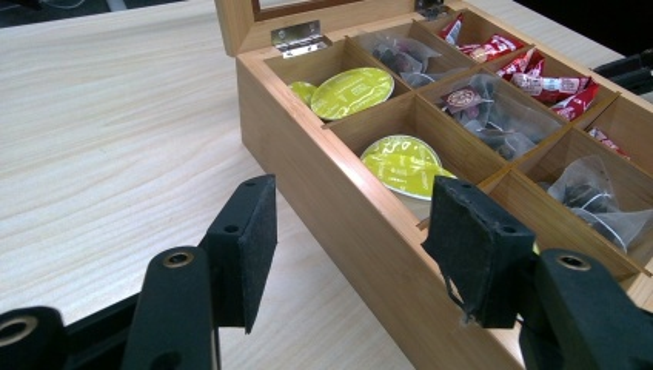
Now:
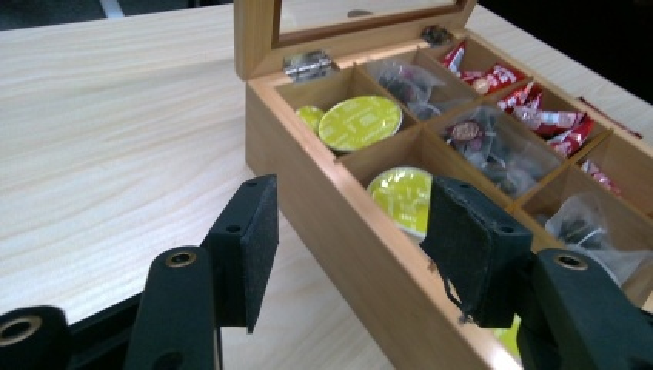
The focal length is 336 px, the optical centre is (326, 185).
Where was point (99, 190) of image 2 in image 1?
[98, 171]
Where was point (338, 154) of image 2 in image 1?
[327, 122]
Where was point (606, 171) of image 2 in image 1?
[613, 138]
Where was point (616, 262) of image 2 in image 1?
[621, 223]
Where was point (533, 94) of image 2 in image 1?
[534, 62]
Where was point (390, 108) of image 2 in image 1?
[382, 77]
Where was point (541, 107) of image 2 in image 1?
[542, 74]
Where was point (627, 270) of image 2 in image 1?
[632, 232]
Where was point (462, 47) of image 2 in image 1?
[460, 19]
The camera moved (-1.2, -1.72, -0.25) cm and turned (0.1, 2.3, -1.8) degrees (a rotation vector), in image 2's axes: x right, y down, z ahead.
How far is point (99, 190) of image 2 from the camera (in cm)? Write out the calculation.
Same point in image 1: (98, 171)
Lens distortion: small
Without the rotation = (98, 171) rotated by (-0.1, -2.3, 1.8) degrees = (78, 164)
Parallax in y = 164 - 190 = -26 px
Pixels from centre = 164 - 185 = -21 px
Depth = (focal length * move down - pixels from centre * move ahead) / parallax = (336 * (-1.72) - (-21) * (-0.25)) / (-26) = (-577.92 - 5.25) / (-26) = -583.17 / (-26) = 22.4 cm
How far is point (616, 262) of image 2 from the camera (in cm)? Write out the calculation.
Same point in image 1: (621, 223)
Lens distortion: small
Without the rotation = (621, 223) rotated by (-0.1, -2.3, 1.8) degrees = (597, 231)
Parallax in y = 231 - 262 = -31 px
Pixels from centre = 231 - 185 = 46 px
Depth = (focal length * move down - pixels from centre * move ahead) / parallax = (336 * (-1.72) - 46 * (-0.25)) / (-31) = (-577.92 - (-11.5)) / (-31) = -566.42 / (-31) = 18.3 cm
